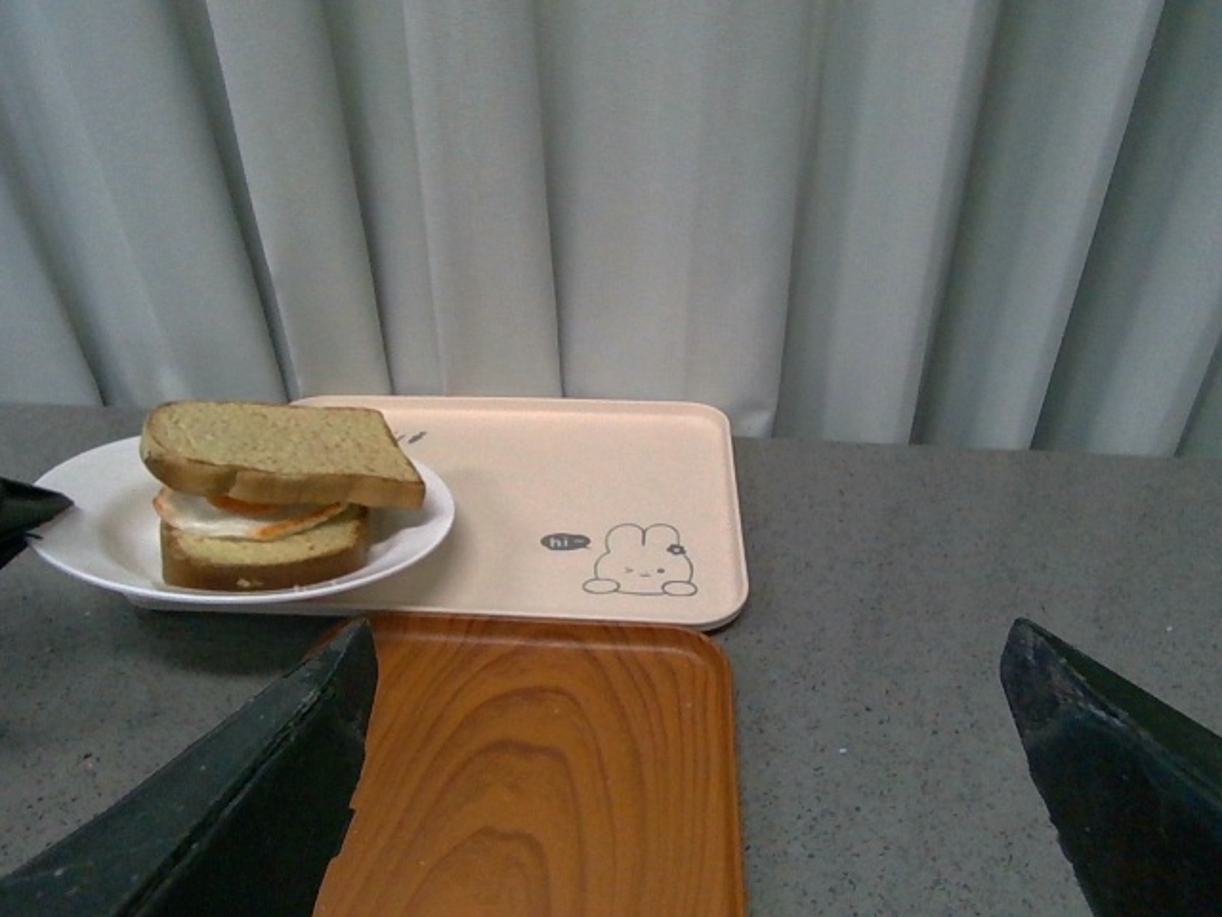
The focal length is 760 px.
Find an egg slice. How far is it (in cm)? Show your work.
Location: (193, 514)
Edges: (154, 509), (318, 524)
Apparent size = √((318 − 154)² + (524 − 509)²) = 165 px
Physical size ≈ 8.6 cm
Depth = focal length × physical size / apparent size = 760 × 8.6 / 165 = 39.6 cm
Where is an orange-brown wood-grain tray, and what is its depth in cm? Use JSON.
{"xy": [548, 774], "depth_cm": 34.6}
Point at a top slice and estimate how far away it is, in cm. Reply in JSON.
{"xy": [243, 449], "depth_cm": 42.2}
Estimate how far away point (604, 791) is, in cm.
33.9
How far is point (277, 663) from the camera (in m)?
0.411
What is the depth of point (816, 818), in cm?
33.0
